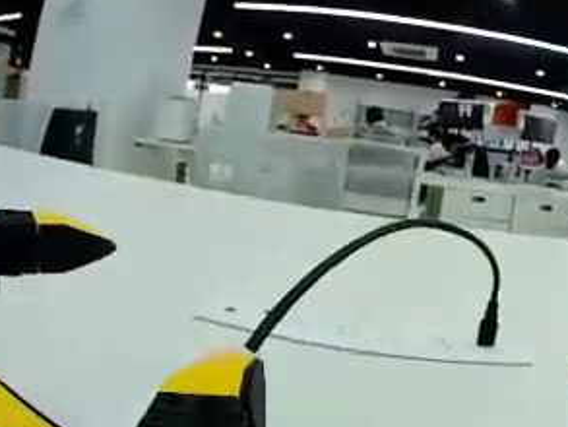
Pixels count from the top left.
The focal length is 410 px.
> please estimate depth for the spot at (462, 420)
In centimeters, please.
24 cm.
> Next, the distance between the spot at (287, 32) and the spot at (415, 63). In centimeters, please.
176 cm.
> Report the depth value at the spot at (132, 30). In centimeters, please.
263 cm.
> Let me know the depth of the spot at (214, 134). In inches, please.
46 in.
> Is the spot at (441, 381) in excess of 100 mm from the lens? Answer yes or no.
Yes.
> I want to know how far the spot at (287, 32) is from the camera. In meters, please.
5.11 m.
